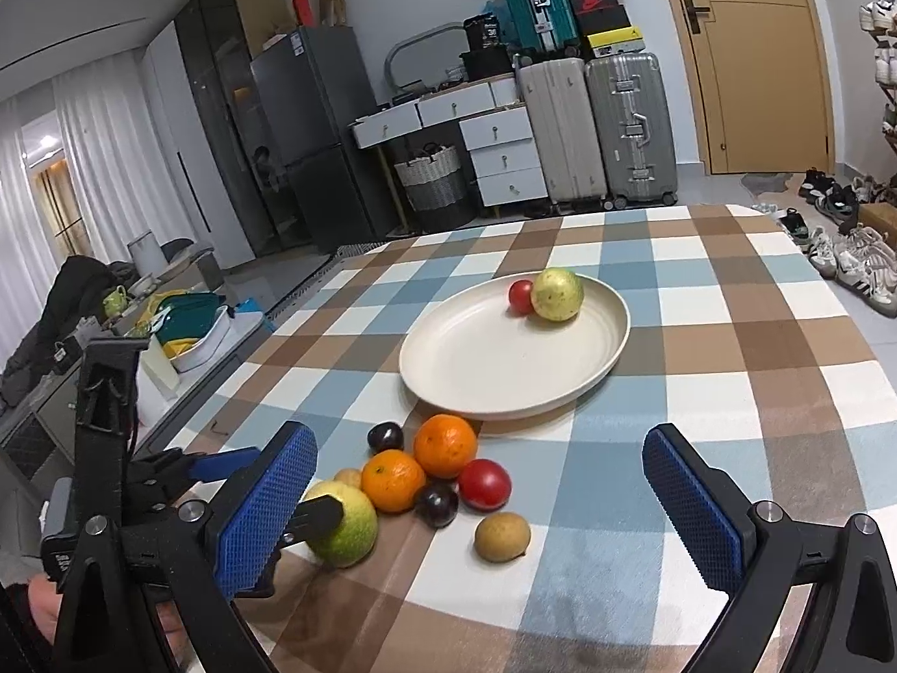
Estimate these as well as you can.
Assuming identical actual sizes, which would cover fewer pixels: the yellow-green fruit at (556, 296) or the red tomato at (484, 484)? Answer: The yellow-green fruit.
Would the yellow-green fruit at (556, 296) need a longer hook than the red tomato at (484, 484) to pull it in to the camera? Answer: Yes.
Which side of the photo, bottom or top, should a crop start from so that the red tomato at (484, 484) disappears before the yellow-green fruit at (556, 296)? Answer: Bottom.
